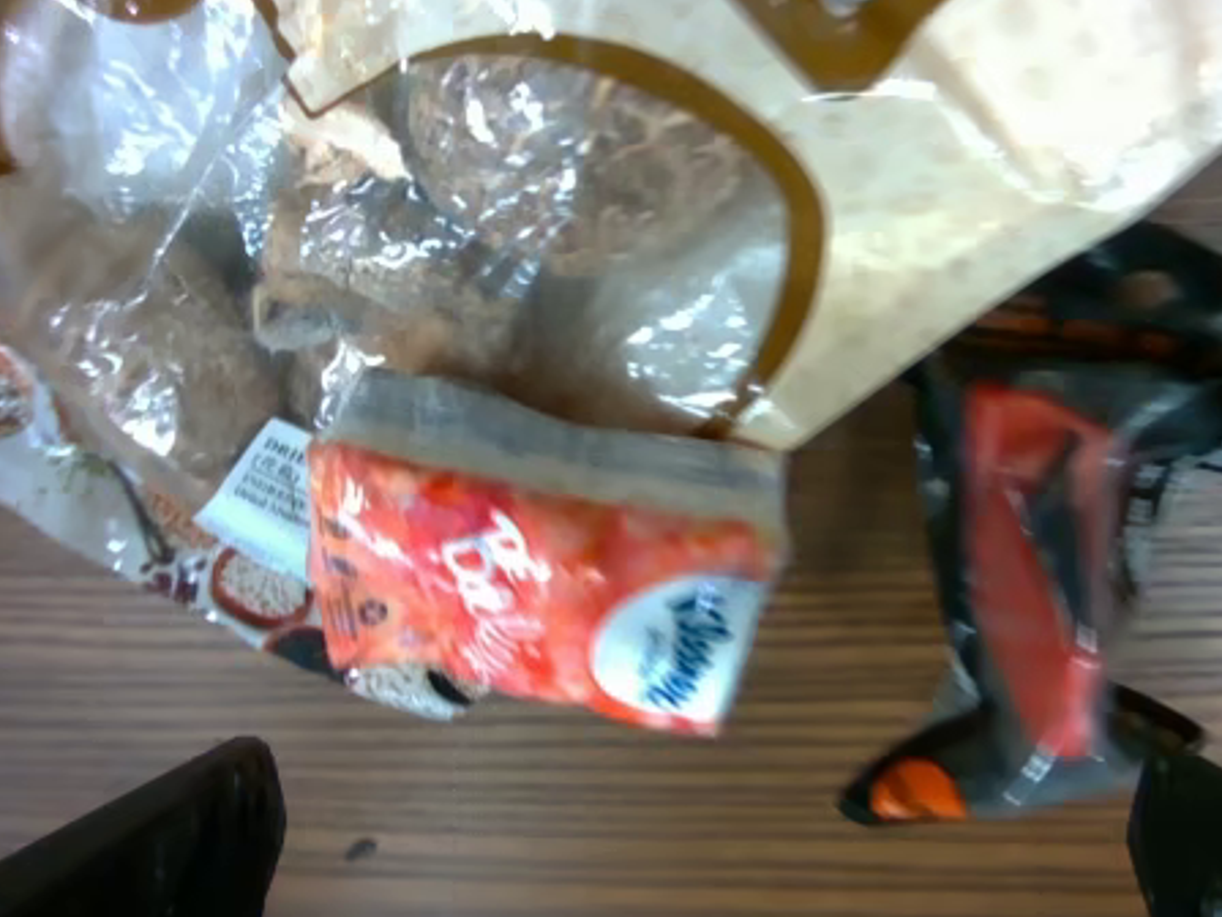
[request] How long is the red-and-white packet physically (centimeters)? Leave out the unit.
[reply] 6.7
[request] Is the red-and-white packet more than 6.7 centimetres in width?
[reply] no
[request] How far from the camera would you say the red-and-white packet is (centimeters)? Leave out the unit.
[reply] 12.3
